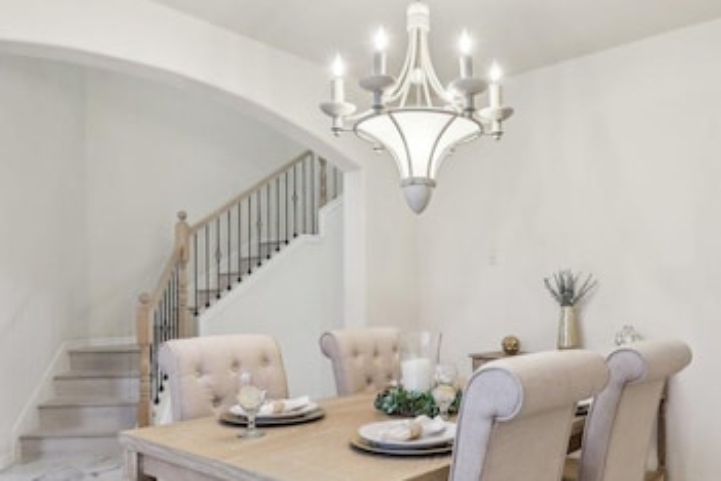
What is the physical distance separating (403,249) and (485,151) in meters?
0.95

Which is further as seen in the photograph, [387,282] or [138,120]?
[138,120]

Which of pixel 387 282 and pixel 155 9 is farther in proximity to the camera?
pixel 387 282

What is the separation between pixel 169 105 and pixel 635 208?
5.05m

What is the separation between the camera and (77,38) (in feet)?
10.4

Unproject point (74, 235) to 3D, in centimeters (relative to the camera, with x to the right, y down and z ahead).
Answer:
(-253, -2, 590)

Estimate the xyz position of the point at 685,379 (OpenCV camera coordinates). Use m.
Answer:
(1.89, 0.81, 3.38)

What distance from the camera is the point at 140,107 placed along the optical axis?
671cm

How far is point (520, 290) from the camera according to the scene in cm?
415

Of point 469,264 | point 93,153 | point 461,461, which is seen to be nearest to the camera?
point 461,461

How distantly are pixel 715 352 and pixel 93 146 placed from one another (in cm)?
559

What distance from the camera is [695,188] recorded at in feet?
11.2

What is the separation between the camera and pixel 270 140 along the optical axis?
7.66 m

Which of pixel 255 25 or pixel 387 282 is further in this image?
pixel 387 282

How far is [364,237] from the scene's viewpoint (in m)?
4.43

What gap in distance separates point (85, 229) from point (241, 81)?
3044 millimetres

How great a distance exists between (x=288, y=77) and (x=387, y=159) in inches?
38.5

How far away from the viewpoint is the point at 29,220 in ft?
17.1

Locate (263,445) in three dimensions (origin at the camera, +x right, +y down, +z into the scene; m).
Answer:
(-0.28, 0.60, 1.81)

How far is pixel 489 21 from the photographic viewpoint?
3.54 m

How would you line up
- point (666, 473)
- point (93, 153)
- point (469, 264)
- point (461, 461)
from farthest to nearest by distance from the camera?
point (93, 153), point (469, 264), point (666, 473), point (461, 461)

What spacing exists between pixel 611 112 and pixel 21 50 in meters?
3.19

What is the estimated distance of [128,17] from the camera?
3365 mm
